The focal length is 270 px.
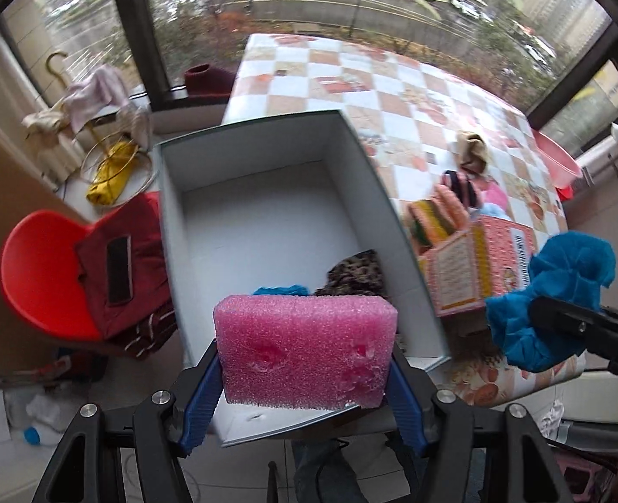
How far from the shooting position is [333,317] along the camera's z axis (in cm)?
9.4

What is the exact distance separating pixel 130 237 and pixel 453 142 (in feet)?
2.35

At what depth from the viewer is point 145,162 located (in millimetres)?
929

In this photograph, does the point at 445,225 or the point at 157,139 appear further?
the point at 157,139

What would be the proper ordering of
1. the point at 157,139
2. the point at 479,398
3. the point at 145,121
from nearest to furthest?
the point at 479,398
the point at 145,121
the point at 157,139

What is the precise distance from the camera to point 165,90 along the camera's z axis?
824 millimetres

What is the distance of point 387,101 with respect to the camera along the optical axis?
43.4cm

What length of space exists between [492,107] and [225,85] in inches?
34.33

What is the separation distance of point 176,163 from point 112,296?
1.328 feet

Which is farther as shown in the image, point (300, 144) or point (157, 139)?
point (157, 139)

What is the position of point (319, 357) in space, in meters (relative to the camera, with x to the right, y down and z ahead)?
(0.004, 0.039, 0.093)

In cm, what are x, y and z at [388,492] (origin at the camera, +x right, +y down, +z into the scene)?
(29.7, 85.4, 63.9)

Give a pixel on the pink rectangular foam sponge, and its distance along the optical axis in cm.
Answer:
(304,349), 9.3 cm

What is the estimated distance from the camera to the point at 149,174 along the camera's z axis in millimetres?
918

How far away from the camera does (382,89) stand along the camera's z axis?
445mm

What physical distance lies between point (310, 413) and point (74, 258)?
2.091 ft

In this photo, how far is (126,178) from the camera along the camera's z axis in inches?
34.70

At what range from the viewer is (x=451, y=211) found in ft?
1.04
